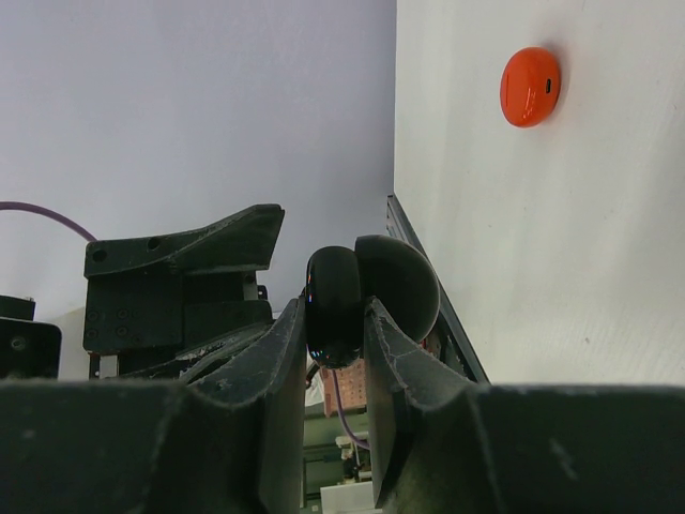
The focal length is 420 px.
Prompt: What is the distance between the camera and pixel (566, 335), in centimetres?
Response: 27.6 centimetres, roughly.

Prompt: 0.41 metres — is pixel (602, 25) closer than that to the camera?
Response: Yes.

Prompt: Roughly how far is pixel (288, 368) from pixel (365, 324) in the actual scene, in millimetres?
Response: About 47 millimetres apart.

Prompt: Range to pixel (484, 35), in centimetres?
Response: Roughly 35.2 centimetres.

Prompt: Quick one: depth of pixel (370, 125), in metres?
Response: About 0.773 metres from the camera.

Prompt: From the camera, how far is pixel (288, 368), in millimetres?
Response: About 89 millimetres.

